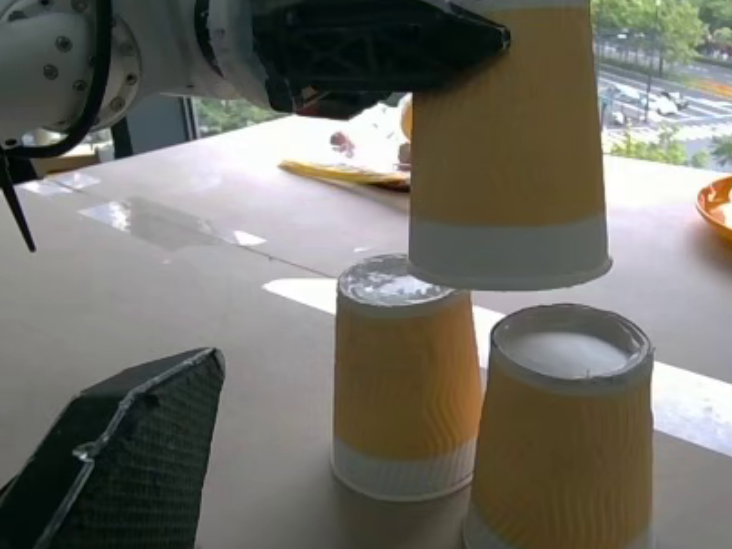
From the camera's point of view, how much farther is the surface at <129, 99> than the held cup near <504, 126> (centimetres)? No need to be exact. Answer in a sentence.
The distance from the camera to the surface at <129, 99> exceeds that to the held cup near <504, 126> by 9 centimetres.
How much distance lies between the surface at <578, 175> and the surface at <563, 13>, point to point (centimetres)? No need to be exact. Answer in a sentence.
The vector from the surface at <578, 175> to the surface at <563, 13> has a length of 5 centimetres.
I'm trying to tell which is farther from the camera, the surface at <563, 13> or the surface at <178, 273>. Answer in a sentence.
Comparing the surface at <563, 13> with the surface at <178, 273>, the object at greater depth is the surface at <178, 273>.
